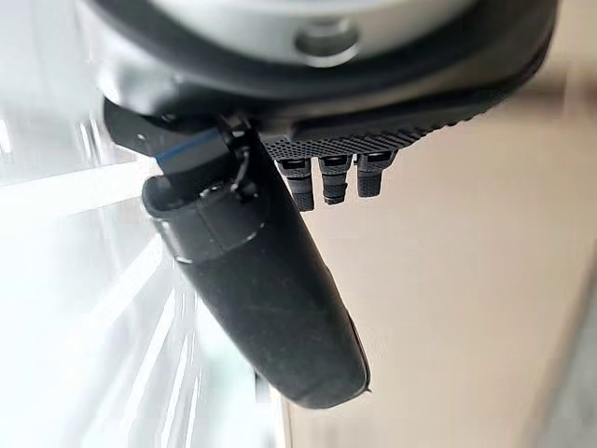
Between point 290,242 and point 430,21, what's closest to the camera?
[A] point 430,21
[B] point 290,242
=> [A] point 430,21
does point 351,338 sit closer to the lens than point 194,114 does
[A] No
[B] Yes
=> [A] No
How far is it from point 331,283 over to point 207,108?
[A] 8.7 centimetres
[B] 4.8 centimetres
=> [B] 4.8 centimetres
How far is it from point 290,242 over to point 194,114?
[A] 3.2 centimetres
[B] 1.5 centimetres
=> [A] 3.2 centimetres
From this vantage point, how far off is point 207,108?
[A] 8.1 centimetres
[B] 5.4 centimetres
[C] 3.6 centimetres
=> [B] 5.4 centimetres
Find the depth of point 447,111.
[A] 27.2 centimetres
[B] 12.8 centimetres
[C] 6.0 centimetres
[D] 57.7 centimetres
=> [C] 6.0 centimetres
